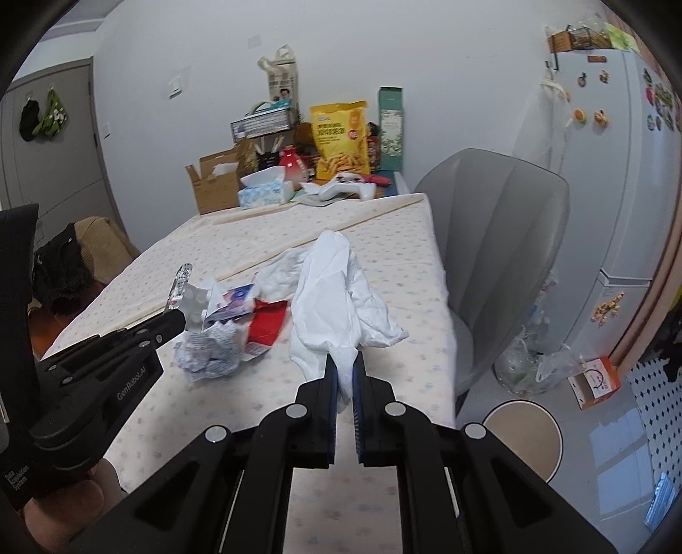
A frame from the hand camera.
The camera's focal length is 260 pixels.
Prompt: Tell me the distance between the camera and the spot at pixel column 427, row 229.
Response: About 51.9cm.

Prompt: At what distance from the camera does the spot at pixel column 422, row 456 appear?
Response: About 5.5cm.

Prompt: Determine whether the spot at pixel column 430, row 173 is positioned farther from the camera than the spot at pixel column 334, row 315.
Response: Yep.

